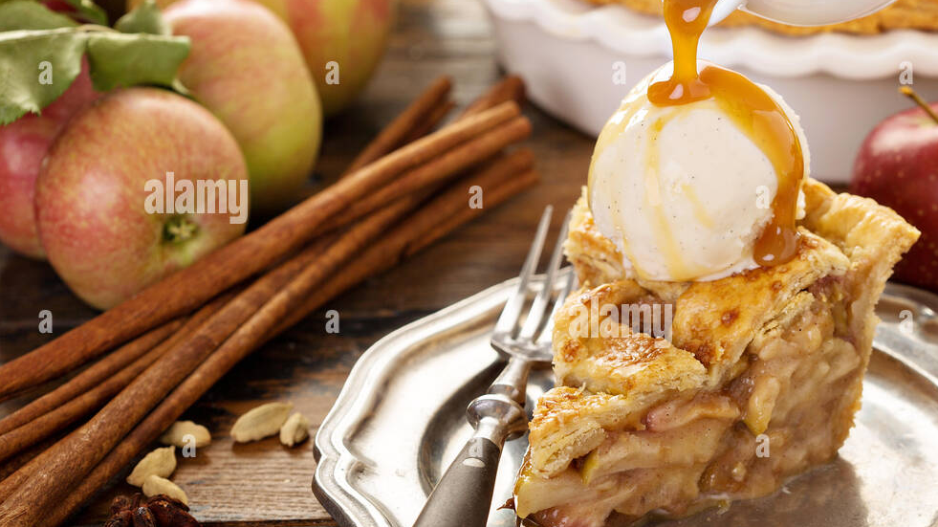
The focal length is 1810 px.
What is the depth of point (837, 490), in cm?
54.2
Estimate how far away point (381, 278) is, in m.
0.670
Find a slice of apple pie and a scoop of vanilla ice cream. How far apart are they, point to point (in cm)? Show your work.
Slice of apple pie: pixel (700, 377), depth ≈ 51.3 cm
Scoop of vanilla ice cream: pixel (682, 187), depth ≈ 51.5 cm
Offset in the image plane ≈ 5.4 cm
Depth offset = 51.5 - 51.3 = 0.2 cm
Straight-line distance = sqrt(offset in the image plane^2 + depth offset^2) = sqrt(5.4^2 + 0.2^2) = 5.4 cm
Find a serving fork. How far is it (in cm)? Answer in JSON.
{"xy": [476, 463], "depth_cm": 50.0}
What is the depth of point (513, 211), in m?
0.715
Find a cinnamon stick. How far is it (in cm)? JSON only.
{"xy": [256, 328], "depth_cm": 60.2}
